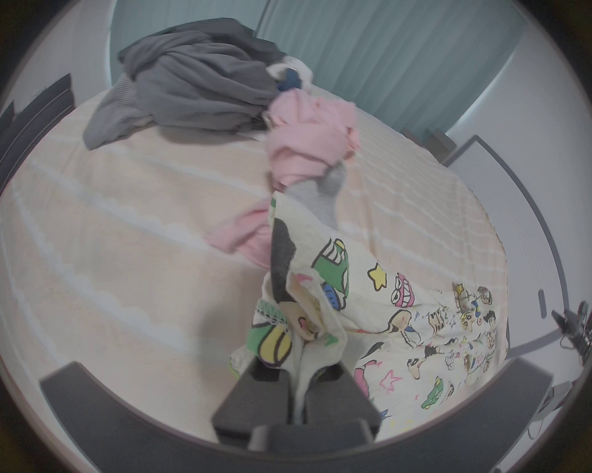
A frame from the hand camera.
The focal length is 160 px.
Q1. Estimate the real-world distance between pixel (170,316) and pixel (303,178).
A: 309 millimetres
B: 152 millimetres
A1. B: 152 millimetres

Q2. So how far away from us is pixel (317,149) in this picture?
A: 119 millimetres
B: 40 millimetres
C: 69 millimetres
A2. A: 119 millimetres

Q3. quick q: pixel (190,270) under 300 millimetres from the cam?
A: No
B: Yes
A3. B: Yes

Q4. pixel (170,316) vs pixel (175,207), which is further away
A: pixel (175,207)
B: pixel (170,316)
A4. A: pixel (175,207)

Q5. 90 millimetres: is pixel (301,147) farther than that from the camera?
A: Yes
B: No
A5. A: Yes

